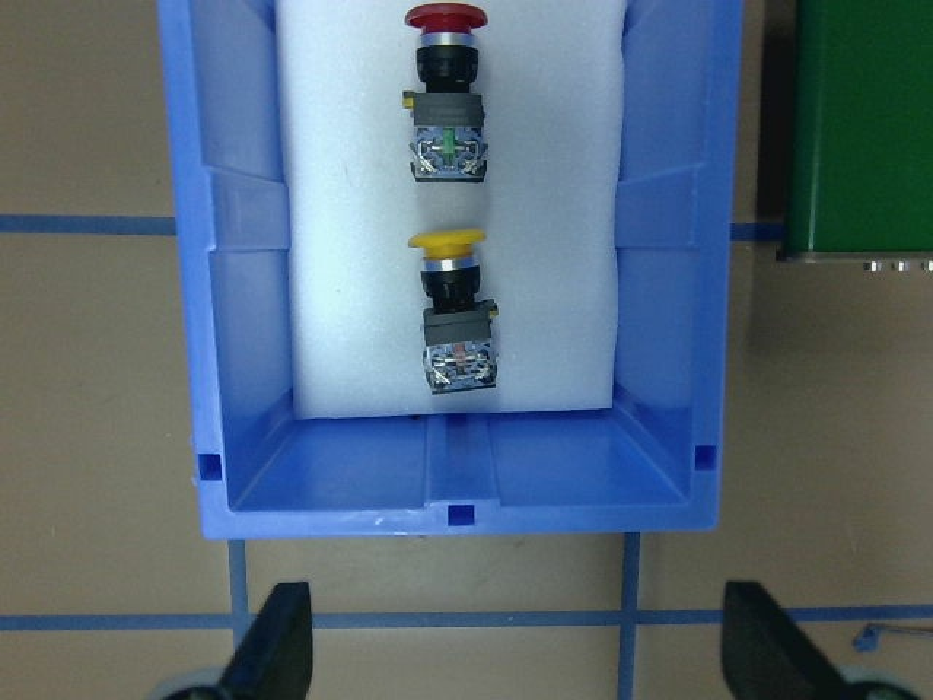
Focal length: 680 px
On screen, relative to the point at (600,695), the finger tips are higher.
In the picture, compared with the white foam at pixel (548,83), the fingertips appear lower.
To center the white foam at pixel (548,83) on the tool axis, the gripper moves 1.0 in to the right and 6.8 in up.
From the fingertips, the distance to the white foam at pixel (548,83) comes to 10.5 in.
